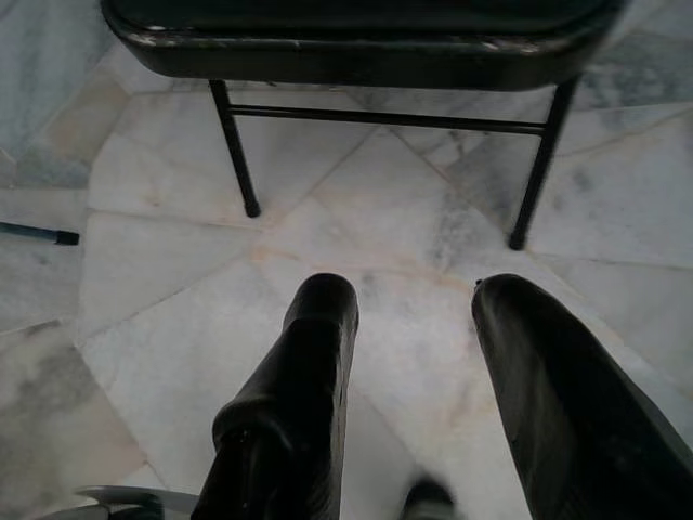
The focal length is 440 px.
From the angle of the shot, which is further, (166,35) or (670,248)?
(670,248)

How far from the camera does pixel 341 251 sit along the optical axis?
68.2 centimetres

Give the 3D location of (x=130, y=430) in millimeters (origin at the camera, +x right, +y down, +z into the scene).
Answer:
(-337, 274, 682)

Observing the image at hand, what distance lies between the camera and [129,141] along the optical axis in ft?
2.697

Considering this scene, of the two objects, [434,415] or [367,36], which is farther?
[434,415]

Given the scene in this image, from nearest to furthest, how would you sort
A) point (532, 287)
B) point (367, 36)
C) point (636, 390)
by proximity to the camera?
point (636, 390), point (532, 287), point (367, 36)

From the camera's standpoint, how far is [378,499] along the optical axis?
1.962 feet

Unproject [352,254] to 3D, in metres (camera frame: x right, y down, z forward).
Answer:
(0.010, -0.002, 0.678)

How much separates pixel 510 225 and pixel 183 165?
1.845 ft

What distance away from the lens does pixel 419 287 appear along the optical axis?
25.56 inches

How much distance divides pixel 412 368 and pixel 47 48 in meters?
0.964

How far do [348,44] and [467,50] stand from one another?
75mm

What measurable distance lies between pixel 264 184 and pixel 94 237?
32.9cm

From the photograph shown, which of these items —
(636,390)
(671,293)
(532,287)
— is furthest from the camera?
(671,293)

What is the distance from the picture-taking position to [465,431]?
59.7 centimetres

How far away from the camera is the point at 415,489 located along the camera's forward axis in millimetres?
593

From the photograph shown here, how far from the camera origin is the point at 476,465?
23.08 inches

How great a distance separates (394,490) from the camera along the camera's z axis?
597 millimetres

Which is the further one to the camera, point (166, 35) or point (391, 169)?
point (391, 169)

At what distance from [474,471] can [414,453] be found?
8.2 cm

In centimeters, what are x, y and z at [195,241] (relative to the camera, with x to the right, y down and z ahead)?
(-25.3, -2.4, 73.6)

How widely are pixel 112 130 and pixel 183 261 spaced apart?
1.059 feet

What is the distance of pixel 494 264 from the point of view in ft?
2.089
